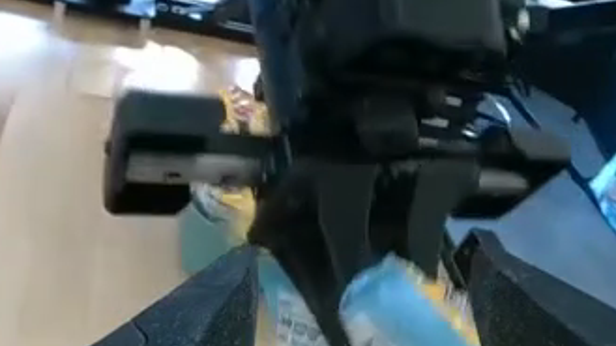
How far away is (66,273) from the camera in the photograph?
1.520 ft

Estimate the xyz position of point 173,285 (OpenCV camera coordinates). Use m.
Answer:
(-0.108, 0.090, 0.488)

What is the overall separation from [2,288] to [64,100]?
25.4 cm

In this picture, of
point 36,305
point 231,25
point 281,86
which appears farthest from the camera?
point 231,25

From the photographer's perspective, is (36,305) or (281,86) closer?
(281,86)

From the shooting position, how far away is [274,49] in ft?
0.819

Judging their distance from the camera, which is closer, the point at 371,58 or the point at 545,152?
the point at 371,58

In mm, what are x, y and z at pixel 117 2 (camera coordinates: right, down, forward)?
(-250, -223, 786)

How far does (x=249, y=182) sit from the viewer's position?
226 millimetres

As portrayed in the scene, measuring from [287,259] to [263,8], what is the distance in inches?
4.39

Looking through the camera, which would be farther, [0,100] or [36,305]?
[0,100]

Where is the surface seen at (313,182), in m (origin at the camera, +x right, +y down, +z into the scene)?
(0.002, 0.003, 0.209)

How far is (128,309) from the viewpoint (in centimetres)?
45.7

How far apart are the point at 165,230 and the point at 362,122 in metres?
0.346

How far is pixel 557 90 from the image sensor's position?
3273 millimetres

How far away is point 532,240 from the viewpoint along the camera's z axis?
2.215 m

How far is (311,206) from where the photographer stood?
212mm

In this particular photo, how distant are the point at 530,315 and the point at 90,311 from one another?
0.418 meters

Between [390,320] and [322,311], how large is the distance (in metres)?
0.033

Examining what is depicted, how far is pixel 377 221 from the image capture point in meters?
0.235

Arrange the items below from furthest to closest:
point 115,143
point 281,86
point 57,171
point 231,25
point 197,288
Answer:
point 231,25 > point 57,171 > point 281,86 > point 115,143 > point 197,288

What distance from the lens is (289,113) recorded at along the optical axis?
0.759 feet

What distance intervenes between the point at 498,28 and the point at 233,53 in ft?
2.145
